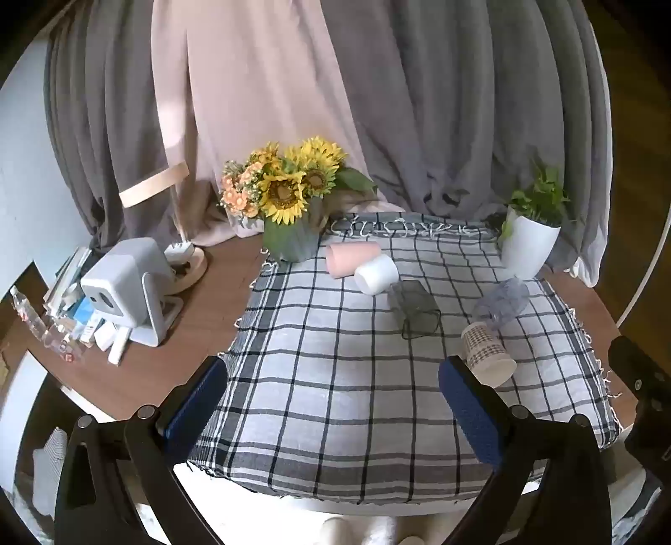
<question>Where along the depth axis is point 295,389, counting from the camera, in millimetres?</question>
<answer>It's 357 millimetres away.</answer>
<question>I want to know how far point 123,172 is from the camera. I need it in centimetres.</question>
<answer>Maybe 51.6 centimetres.</answer>
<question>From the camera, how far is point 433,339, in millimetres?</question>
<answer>404 millimetres from the camera.</answer>
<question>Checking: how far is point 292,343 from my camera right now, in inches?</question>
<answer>Close to 16.6 inches.</answer>
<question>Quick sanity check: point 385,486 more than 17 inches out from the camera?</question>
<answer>nope</answer>
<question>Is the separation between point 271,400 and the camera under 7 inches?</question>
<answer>nope</answer>
